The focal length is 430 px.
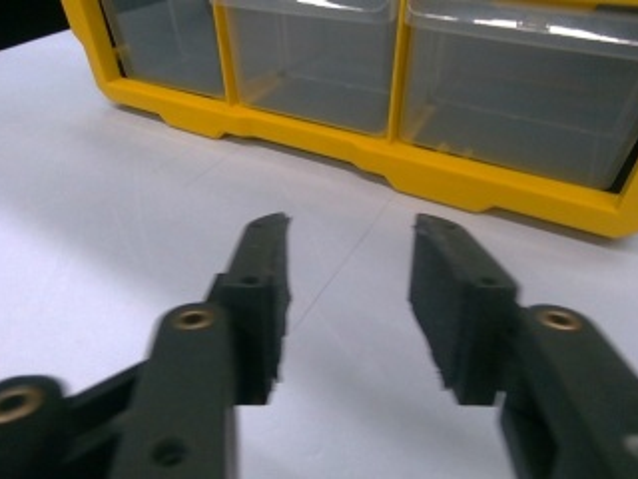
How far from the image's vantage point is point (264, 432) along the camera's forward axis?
0.155 meters

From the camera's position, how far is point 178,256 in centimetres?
22.6

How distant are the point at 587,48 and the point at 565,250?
9.7cm

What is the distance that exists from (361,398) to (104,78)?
0.323m

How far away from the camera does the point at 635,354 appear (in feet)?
0.573

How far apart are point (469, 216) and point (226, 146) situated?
0.174 m

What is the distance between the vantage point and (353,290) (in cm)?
20.6

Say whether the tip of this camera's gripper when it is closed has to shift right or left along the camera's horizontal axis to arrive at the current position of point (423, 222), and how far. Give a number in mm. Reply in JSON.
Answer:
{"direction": "right", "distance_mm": 18}

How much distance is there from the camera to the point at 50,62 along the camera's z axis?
1.502 ft

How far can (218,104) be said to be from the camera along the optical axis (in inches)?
12.10

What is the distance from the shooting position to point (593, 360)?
0.206ft

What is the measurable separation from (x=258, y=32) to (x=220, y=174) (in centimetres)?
9.1

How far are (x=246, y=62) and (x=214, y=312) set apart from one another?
0.245m

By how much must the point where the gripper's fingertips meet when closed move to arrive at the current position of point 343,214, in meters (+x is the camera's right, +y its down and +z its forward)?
(0.006, -0.021, 0.138)

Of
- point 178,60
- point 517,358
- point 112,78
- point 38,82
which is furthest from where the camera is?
point 38,82

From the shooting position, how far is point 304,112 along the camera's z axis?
0.918 ft

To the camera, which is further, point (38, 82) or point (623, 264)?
point (38, 82)

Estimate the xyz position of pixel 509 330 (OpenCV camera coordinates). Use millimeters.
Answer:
(34, 16, 78)

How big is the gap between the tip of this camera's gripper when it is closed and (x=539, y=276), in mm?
139

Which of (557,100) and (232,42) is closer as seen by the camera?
(557,100)

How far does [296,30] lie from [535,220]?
6.81 inches

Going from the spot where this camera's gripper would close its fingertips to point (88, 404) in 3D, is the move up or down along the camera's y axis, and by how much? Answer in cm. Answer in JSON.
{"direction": "down", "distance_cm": 1.9}

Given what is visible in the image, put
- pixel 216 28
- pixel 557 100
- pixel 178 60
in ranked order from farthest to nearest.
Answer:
1. pixel 178 60
2. pixel 216 28
3. pixel 557 100

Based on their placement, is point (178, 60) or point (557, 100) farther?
point (178, 60)

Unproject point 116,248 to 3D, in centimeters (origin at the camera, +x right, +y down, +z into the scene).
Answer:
(-10.9, 0.5, 23.1)

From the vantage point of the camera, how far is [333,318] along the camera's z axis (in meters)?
0.194

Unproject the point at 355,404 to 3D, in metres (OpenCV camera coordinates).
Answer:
(0.014, 0.062, 0.162)
